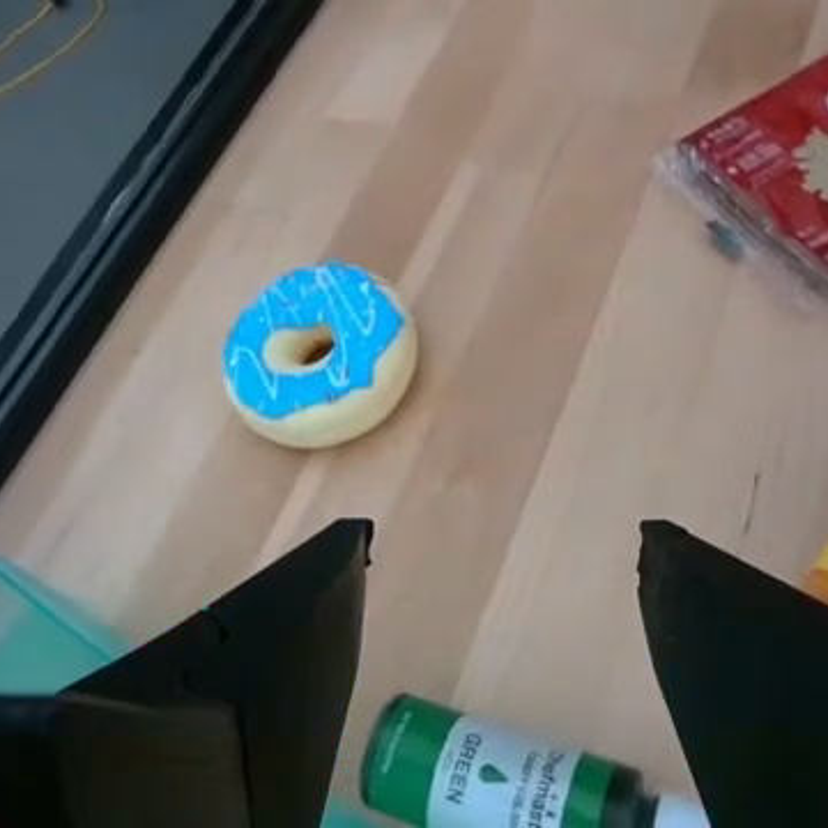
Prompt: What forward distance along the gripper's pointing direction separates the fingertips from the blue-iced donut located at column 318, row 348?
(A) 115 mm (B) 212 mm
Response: B

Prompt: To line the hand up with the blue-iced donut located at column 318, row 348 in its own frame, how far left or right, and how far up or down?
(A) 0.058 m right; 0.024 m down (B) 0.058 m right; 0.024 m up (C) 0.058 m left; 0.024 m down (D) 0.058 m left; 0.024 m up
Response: C

